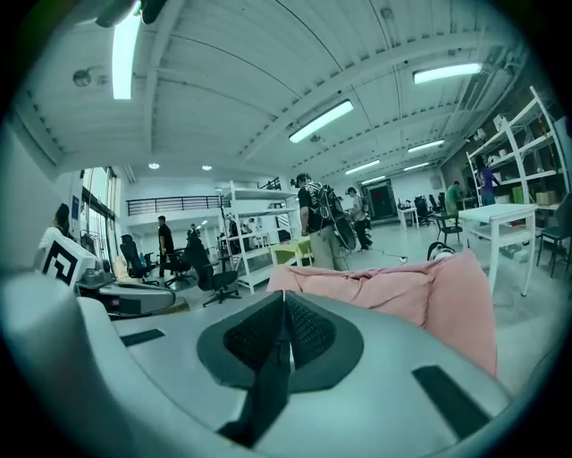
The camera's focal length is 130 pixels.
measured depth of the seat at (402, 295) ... 0.8 feet
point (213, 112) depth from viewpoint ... 5.2 feet
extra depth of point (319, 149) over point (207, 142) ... 4.0 feet
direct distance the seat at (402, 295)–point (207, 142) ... 10.9 feet
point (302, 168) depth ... 14.9 feet
